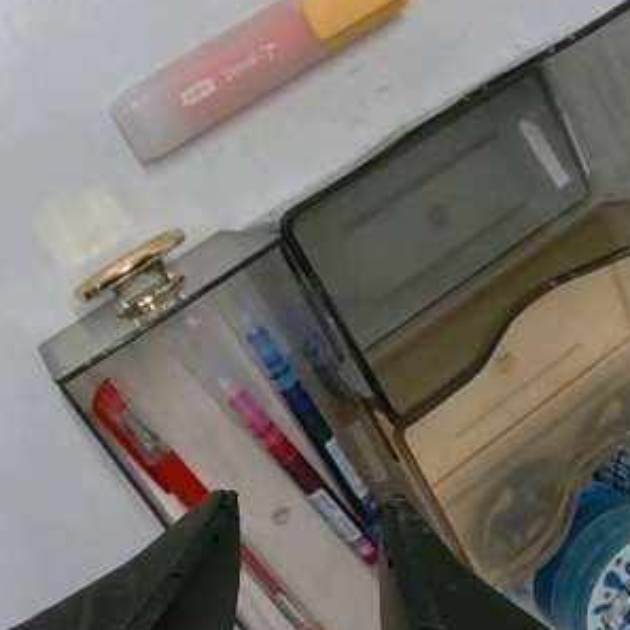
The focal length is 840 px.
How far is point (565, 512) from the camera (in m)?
0.33
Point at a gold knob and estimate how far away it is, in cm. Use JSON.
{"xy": [134, 268], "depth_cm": 25.4}
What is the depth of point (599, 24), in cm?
27.9
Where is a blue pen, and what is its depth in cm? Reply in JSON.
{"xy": [285, 374], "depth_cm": 31.8}
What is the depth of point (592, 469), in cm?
34.7
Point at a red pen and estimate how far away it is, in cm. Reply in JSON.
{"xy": [151, 459], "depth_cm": 30.6}
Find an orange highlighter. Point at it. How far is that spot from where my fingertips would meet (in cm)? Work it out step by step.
Where the fingertips would meet: pixel (306, 512), depth ≈ 14.9 cm
Orange highlighter: pixel (257, 51), depth ≈ 28.5 cm
Forward = object depth - fingertip depth = 28.5 - 14.9 = 13.6 cm
Right of the fingertips ≈ -2.2 cm
Down from the fingertips ≈ -14.0 cm
Straight-line distance = √(forward² + right² + down²) = √(13.6² + (-2.2)² + (-14.0)²) = 19.6 cm
